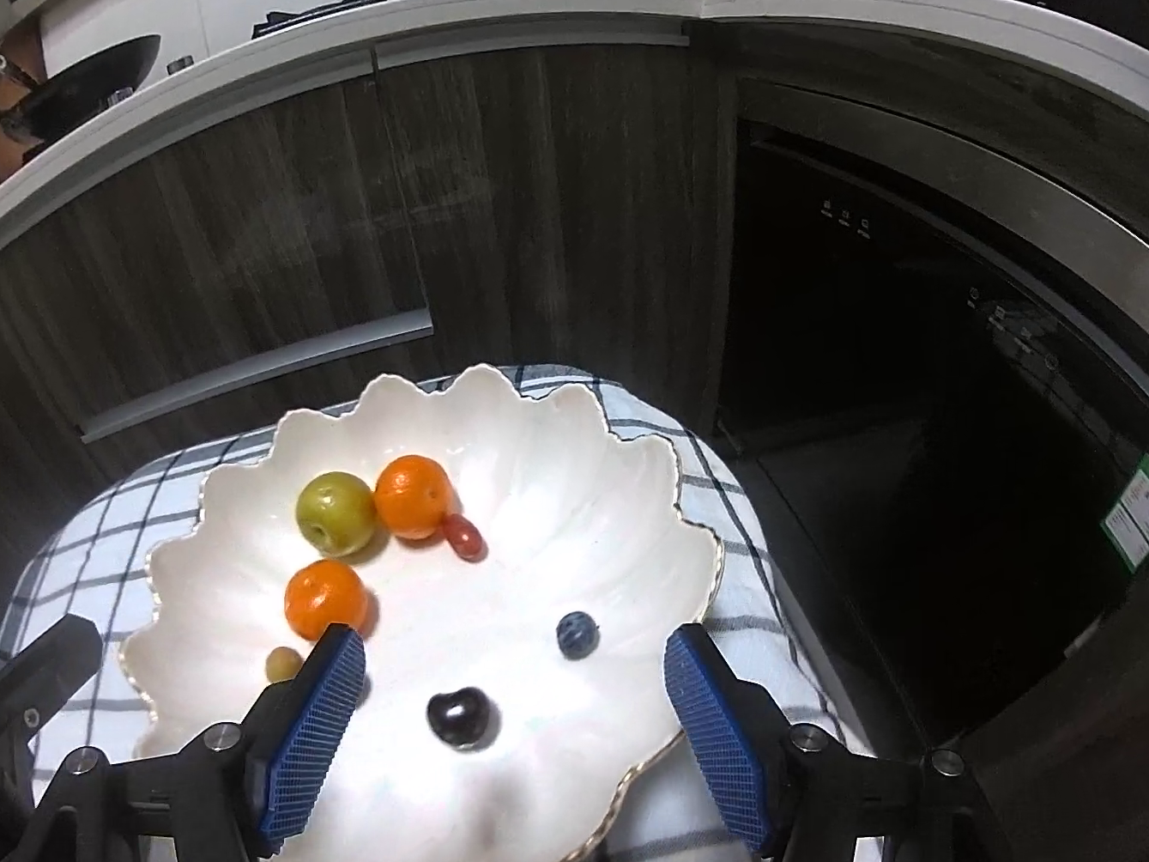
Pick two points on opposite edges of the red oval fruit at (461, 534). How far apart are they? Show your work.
Physical span ≈ 3.0 cm
Endpoints: (447, 515), (480, 559)
Apparent span = √((480 − 447)² + (559 − 515)²) = 55 px
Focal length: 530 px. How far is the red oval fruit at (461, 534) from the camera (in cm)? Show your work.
Depth = focal length × physical span / apparent span = 530 × 3.0 / 55 = 28.9 cm
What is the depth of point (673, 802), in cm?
18.5
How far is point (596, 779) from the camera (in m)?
0.168
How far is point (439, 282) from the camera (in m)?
0.606
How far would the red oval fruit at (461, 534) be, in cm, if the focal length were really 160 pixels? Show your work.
Depth = focal length × physical span / apparent span = 160 × 3.0 / 55 = 8.7 cm
